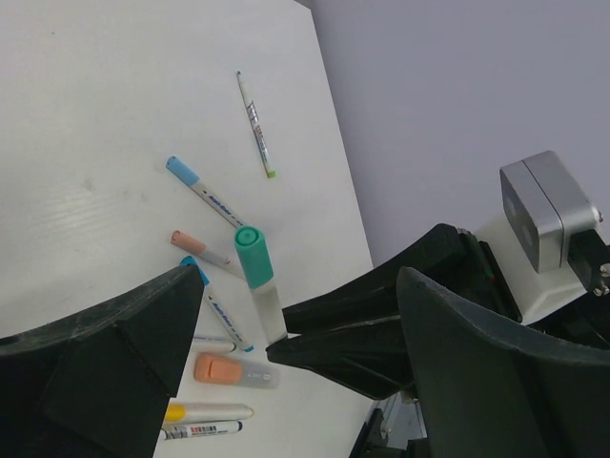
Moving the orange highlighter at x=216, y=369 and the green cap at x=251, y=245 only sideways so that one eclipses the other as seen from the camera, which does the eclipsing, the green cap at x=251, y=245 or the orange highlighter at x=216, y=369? The green cap
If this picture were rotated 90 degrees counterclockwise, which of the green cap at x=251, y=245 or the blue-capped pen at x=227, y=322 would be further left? The green cap
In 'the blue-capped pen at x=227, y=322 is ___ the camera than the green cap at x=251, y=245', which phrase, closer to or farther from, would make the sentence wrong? Closer to
